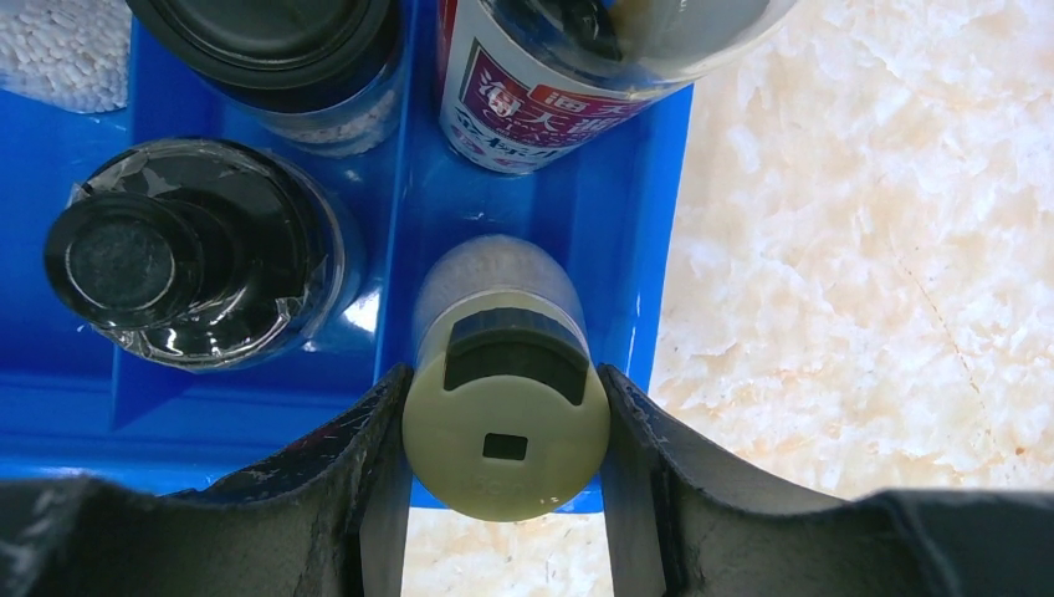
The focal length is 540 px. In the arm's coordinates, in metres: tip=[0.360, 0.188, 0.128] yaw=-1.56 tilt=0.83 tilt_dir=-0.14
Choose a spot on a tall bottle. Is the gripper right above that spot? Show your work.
Tall bottle: at (558, 67)
Spot straight below the gripper: (513, 376)
Error right in the image ≈ 0.000 m
Error up in the image ≈ 0.065 m
Image right, in the arm's axes = (cos(yaw), sin(yaw)) = (cos(-1.56), sin(-1.56)) = (0.011, -1.000)
Image up, in the arm's axes = (-sin(yaw), cos(yaw)) = (1.000, 0.011)
Move = error right · image right + error up · image up = 0.000 · (0.011, -1.000) + 0.065 · (1.000, 0.011) = (0.065, 0.001) m
Goal = tip + move = (0.360, 0.188) + (0.065, 0.001) = (0.425, 0.189) m
Length of the move = √(0.065² + 0.001²) = 0.065 m
Lined up (within 0.02 m)? 0.065 ≥ 0.02, so no
